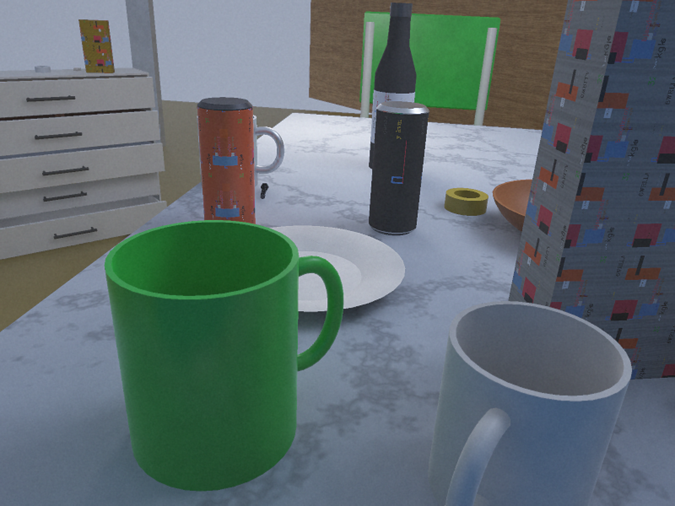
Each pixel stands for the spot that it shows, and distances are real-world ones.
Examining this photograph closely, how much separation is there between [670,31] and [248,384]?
268 millimetres

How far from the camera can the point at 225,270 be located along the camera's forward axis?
0.31 m

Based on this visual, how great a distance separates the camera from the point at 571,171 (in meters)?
0.30

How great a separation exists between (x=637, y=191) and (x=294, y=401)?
223 millimetres

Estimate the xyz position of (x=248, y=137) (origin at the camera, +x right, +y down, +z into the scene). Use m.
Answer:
(-0.086, -0.112, 0.520)

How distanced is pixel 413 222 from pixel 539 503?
376mm

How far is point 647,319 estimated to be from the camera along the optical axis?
0.34 metres

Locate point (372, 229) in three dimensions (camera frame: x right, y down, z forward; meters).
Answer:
(0.039, -0.026, 0.589)

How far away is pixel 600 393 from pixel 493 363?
0.261 ft

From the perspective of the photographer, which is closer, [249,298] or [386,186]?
[249,298]

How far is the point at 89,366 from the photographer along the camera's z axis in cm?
34.9

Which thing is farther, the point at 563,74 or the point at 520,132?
the point at 520,132

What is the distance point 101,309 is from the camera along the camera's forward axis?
414mm

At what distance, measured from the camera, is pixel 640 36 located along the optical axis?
0.868 ft

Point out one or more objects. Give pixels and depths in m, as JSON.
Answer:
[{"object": "mug", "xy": [213, 347], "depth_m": 0.230}, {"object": "can", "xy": [227, 158], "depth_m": 0.514}]

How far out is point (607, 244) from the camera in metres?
0.31

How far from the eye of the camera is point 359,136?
102.9cm

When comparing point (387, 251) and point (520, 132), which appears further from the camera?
point (520, 132)
